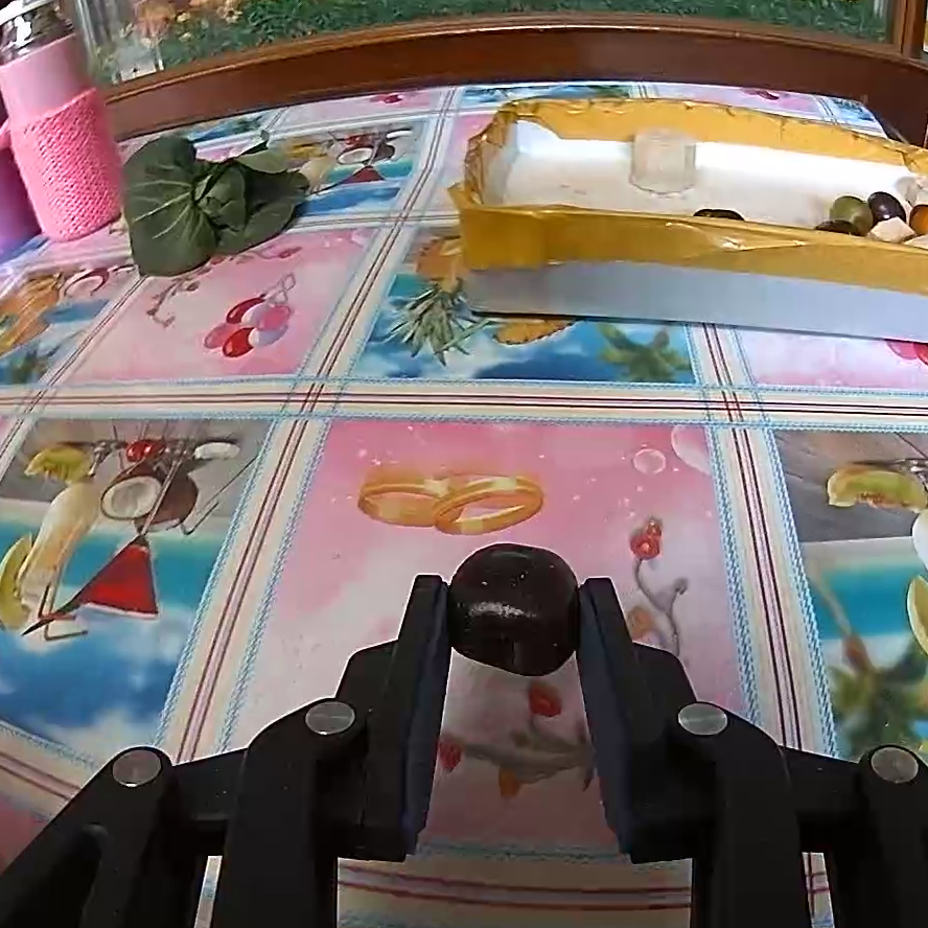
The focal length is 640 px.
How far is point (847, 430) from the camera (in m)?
0.197
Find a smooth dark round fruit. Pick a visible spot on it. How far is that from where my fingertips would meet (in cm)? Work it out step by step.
Where the fingertips would meet: at (510, 604), depth ~ 12.9 cm
Smooth dark round fruit: at (513, 622), depth ~ 11.3 cm
Ahead = object depth - fingertip depth = 11.3 - 12.9 = -1.6 cm
Right of the fingertips ~ 0.0 cm
Down from the fingertips ~ -0.1 cm
Straight-line distance = sqrt(ahead**2 + right**2 + down**2) = sqrt((-1.6)**2 + 0.0**2 + (-0.1)**2) = 1.6 cm
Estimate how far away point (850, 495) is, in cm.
17.7
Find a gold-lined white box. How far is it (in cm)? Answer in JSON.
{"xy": [767, 308], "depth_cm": 22.9}
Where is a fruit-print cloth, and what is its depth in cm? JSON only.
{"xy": [495, 376], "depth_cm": 22.6}
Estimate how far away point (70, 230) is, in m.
0.367
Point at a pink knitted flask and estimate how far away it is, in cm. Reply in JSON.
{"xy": [62, 146], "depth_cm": 32.8}
